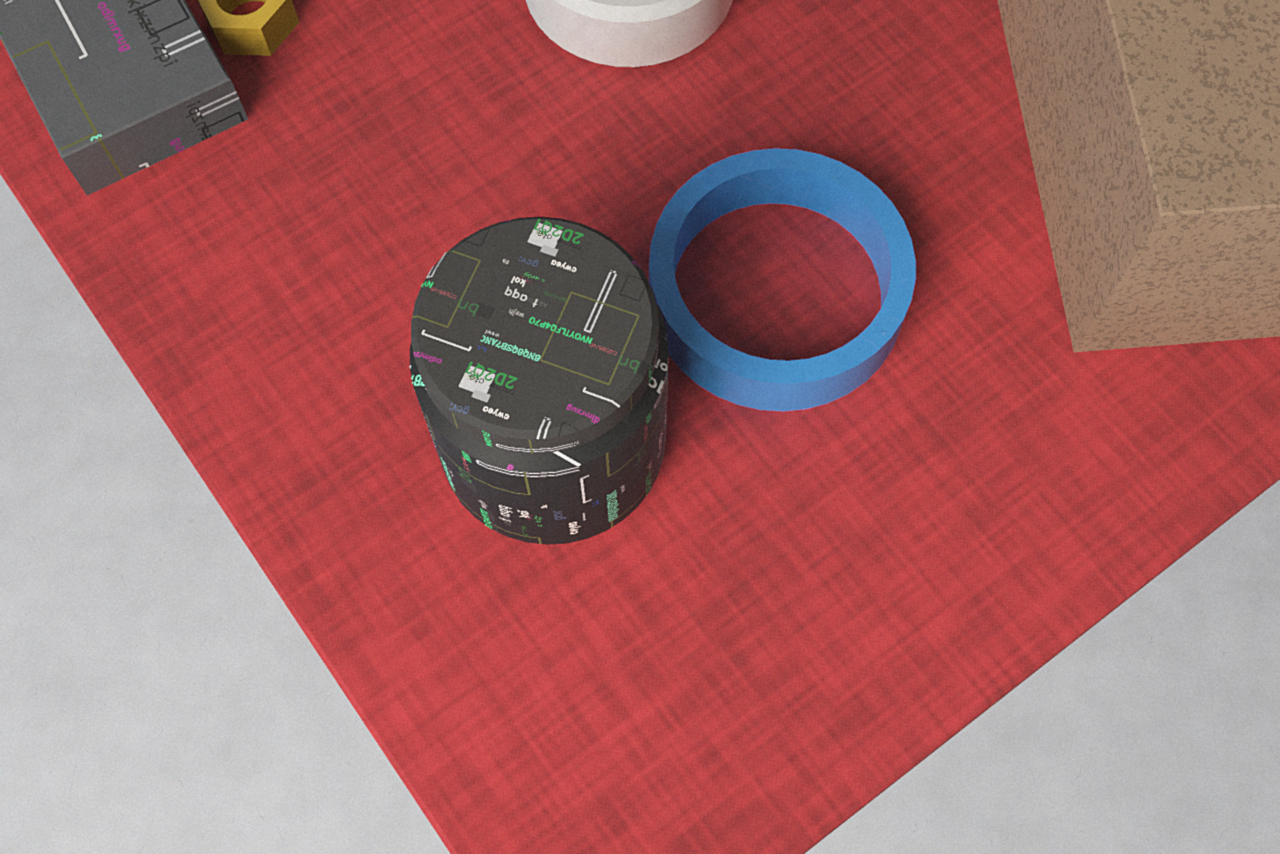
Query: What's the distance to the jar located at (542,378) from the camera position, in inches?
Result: Maybe 16.3 inches.
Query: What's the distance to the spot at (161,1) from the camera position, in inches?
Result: Maybe 21.6 inches.
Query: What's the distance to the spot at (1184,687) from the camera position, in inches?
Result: Maybe 52.9 inches.
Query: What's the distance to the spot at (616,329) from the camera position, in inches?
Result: Maybe 16.6 inches.
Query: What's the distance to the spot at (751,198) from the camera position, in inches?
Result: Maybe 21.3 inches.
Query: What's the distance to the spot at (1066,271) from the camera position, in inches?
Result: Maybe 20.6 inches.
